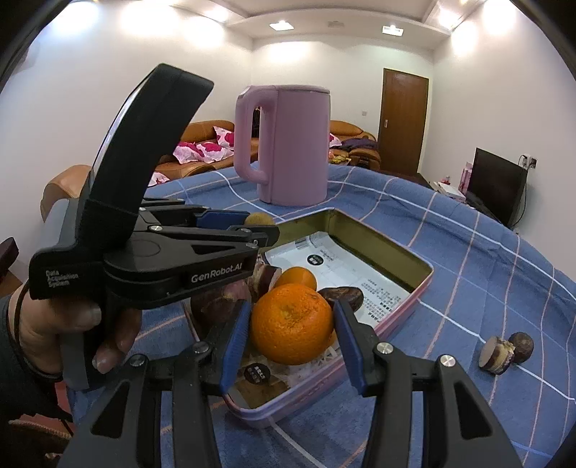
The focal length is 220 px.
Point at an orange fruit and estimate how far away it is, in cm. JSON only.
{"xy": [291, 322], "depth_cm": 10.3}
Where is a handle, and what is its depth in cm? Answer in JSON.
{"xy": [265, 96], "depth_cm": 27.6}
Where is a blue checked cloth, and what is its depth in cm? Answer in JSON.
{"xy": [463, 301], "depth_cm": 19.8}
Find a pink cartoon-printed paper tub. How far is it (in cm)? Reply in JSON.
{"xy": [345, 252], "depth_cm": 26.7}
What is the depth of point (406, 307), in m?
0.148
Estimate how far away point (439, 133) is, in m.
2.599
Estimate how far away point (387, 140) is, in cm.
355.4
